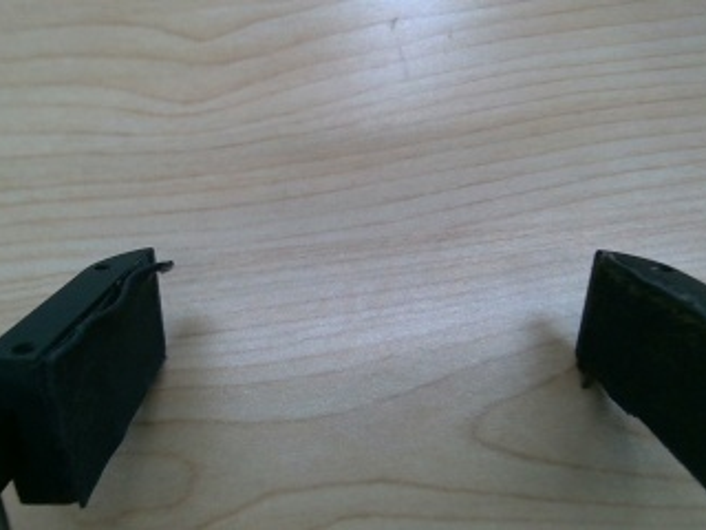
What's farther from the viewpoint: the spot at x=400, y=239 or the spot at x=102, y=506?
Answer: The spot at x=400, y=239, it's more distant.
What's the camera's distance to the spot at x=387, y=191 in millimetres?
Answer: The depth is 118 mm.
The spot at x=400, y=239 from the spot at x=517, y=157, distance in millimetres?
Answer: ~38 mm
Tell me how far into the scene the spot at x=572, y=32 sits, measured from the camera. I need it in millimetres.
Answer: It's roughly 143 mm from the lens.
